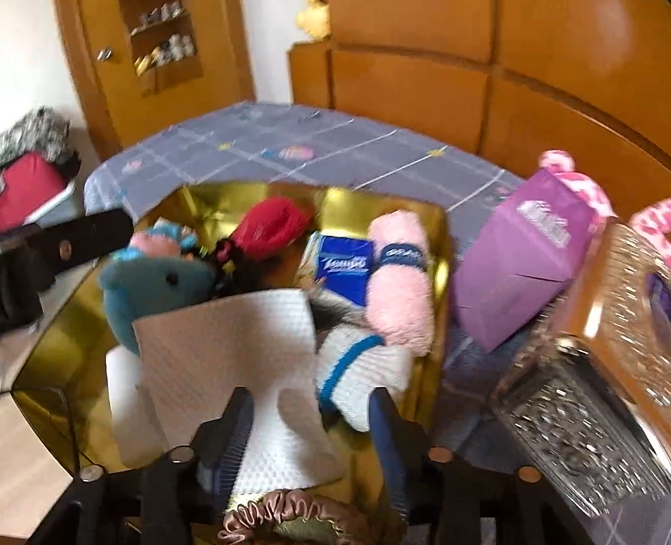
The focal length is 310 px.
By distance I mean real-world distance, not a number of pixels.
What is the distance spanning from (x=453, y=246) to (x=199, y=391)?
9.72 inches

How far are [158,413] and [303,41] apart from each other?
938mm

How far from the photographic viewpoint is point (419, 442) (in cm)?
7.9

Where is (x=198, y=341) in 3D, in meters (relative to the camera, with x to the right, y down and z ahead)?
(-0.064, 0.032, 0.135)

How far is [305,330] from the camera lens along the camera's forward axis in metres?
0.147

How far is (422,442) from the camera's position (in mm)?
79

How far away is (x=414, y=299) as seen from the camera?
0.183 metres

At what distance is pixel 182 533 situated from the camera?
0.040m

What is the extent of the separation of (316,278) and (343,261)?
2.5 centimetres

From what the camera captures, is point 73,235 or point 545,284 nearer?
point 73,235

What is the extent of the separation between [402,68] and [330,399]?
584 millimetres

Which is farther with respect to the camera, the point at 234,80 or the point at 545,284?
the point at 234,80

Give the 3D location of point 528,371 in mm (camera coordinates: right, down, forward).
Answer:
(91, 42, 121)

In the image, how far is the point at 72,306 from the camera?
18.9 cm

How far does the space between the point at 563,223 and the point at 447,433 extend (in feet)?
0.484

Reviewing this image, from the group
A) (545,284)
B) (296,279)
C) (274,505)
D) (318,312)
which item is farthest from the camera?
(296,279)

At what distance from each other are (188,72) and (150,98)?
0.266 m

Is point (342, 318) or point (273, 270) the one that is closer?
point (342, 318)

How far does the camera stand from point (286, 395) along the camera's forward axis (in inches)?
5.34

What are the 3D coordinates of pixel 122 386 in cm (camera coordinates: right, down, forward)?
(-14.0, 7.2, 16.2)

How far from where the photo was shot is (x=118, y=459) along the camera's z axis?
143 mm

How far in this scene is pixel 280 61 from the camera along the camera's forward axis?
4.719ft

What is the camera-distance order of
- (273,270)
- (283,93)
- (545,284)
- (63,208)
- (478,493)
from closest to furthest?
(478,493) → (545,284) → (273,270) → (63,208) → (283,93)
